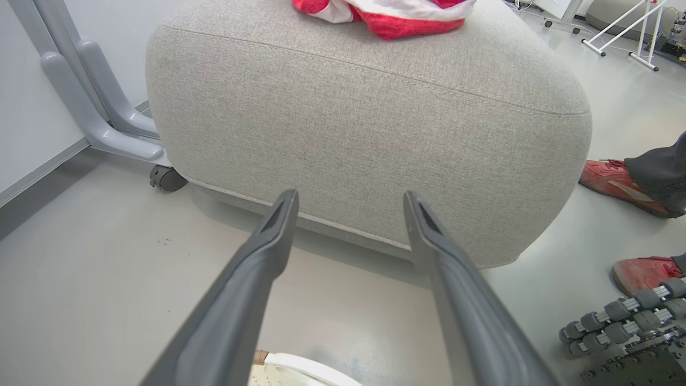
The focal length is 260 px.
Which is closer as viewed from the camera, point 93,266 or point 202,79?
point 202,79

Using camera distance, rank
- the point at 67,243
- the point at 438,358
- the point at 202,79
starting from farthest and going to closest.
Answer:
the point at 67,243 > the point at 438,358 > the point at 202,79

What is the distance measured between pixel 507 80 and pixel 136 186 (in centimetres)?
63.9

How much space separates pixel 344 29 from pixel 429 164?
0.16 meters

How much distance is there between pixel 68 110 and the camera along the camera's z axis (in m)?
0.45

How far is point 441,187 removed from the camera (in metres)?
0.27

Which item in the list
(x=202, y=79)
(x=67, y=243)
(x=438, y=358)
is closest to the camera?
(x=202, y=79)

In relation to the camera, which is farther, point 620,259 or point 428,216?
point 620,259

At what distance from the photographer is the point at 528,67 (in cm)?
25.5

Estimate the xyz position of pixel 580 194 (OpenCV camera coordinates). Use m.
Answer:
(0.586, 0.023, 0.627)

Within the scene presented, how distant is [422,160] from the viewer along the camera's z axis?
262 millimetres

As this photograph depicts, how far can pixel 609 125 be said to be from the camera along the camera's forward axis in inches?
36.33

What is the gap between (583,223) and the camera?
0.56 meters

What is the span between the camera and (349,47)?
0.26 metres

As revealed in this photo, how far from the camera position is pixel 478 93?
0.795ft

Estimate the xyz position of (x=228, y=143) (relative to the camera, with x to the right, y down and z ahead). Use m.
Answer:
(-0.140, -0.050, 0.320)

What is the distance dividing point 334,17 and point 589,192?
0.75 m

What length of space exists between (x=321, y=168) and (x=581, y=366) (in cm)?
45.3

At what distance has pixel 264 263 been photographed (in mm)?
71

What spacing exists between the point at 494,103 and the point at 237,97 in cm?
25.8

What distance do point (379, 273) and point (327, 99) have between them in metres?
0.30

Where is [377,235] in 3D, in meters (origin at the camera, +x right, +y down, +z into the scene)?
(0.046, 0.067, 0.354)

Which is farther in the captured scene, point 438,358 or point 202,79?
point 438,358
